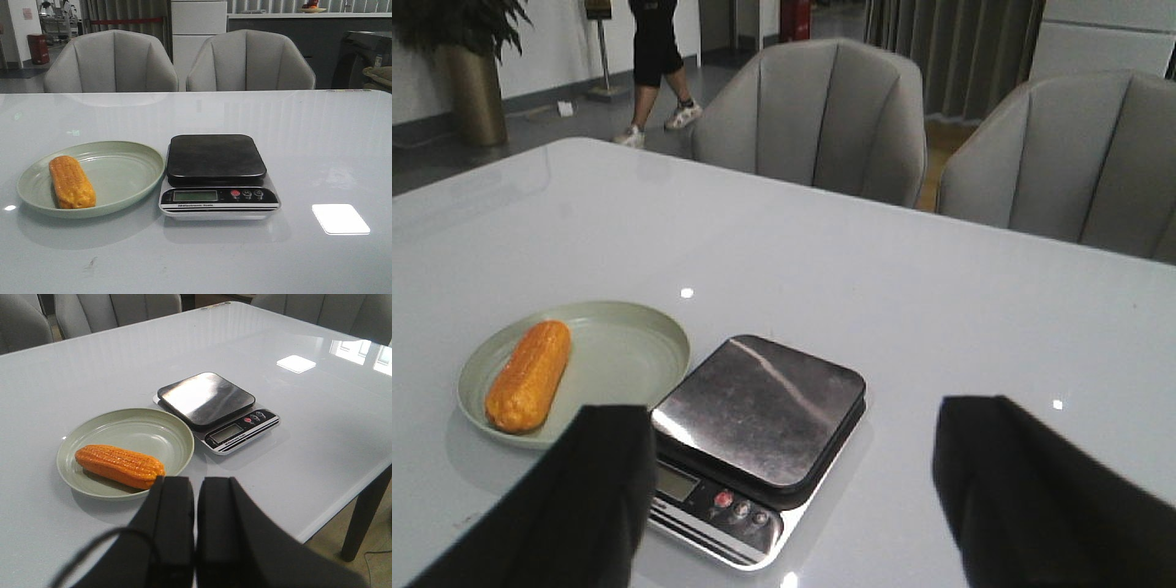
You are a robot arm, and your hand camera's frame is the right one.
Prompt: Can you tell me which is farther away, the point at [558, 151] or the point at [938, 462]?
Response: The point at [558, 151] is the farther one.

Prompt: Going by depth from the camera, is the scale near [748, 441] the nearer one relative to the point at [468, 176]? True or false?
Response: true

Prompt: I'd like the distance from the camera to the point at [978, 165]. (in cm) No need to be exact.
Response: Around 106 cm.

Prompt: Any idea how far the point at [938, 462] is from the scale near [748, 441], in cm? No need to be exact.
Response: I'd say 34 cm.

